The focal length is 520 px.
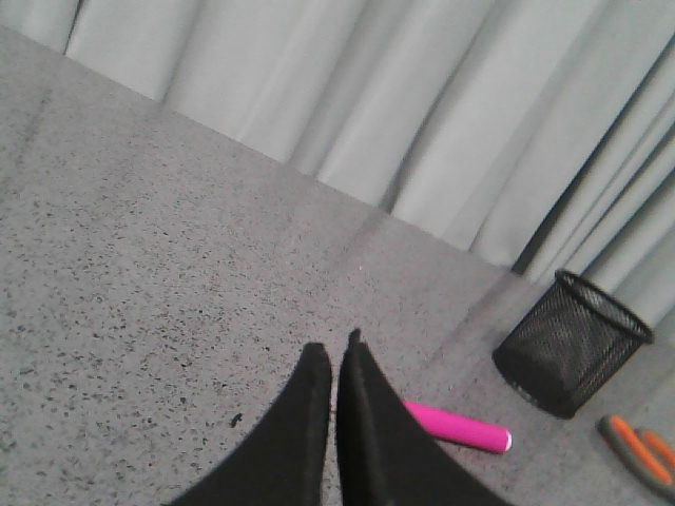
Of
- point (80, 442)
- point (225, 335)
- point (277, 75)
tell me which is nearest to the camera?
point (80, 442)

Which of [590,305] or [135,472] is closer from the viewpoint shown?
[135,472]

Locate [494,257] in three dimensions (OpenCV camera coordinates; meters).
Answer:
(0.235, 0.039, 0.787)

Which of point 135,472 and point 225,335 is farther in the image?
point 225,335

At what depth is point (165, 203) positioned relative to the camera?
39.9 centimetres

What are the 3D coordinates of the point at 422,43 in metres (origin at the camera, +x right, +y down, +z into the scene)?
(0.093, -0.209, 0.579)

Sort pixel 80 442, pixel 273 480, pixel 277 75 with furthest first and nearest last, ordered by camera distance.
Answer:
pixel 277 75
pixel 80 442
pixel 273 480

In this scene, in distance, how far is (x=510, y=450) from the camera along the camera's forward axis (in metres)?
0.358

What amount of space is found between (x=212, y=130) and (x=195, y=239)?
25.6 centimetres

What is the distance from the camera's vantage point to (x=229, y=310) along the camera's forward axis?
32.8cm

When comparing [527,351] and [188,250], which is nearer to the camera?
[188,250]

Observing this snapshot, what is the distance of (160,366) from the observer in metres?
0.260

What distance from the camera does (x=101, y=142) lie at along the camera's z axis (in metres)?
0.432

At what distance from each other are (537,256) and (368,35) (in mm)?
410

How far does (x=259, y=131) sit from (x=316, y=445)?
56.1cm

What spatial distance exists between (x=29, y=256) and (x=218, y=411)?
0.131 m

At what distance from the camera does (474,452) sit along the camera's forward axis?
0.336 meters

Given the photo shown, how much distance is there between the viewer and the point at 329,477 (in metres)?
0.257

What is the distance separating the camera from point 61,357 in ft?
0.773

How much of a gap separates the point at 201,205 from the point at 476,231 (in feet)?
1.418

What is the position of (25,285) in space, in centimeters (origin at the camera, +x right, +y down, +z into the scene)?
(-15.5, 2.6, 26.1)

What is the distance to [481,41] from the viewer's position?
0.627 metres

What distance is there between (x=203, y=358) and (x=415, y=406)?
133 mm
